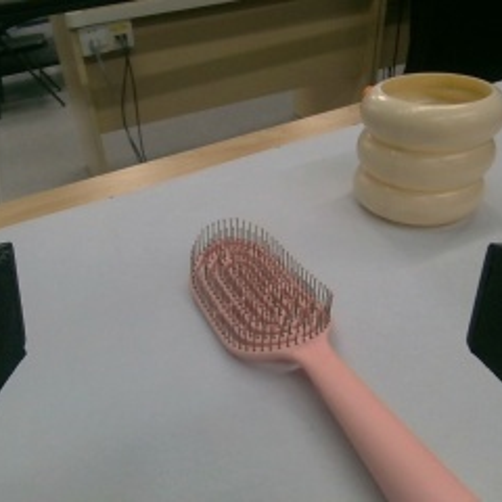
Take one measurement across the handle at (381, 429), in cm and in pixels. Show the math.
True size ≈ 2.5 cm
Edge pixels: (358, 452), (396, 416)
Size in the image = √((396 − 358)² + (452 − 416)²) = 52 px
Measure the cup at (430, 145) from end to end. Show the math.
True size ≈ 12.7 cm
Edge pixels: (424, 224), (437, 74)
Size in the image = √((437 − 424)² + (224 − 74)²) = 151 px
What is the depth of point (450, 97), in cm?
37.0
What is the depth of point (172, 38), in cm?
151.3
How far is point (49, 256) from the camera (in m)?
0.395
